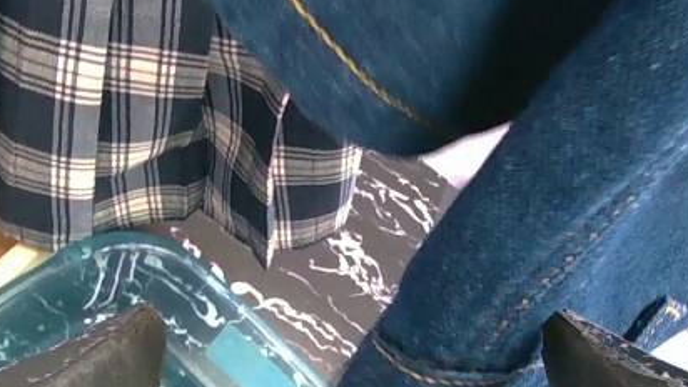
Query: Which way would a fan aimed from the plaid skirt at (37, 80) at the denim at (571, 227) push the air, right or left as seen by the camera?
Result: right
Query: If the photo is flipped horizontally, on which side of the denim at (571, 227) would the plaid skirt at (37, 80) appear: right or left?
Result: right
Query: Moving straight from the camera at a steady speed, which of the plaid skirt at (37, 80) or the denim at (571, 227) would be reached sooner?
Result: the denim
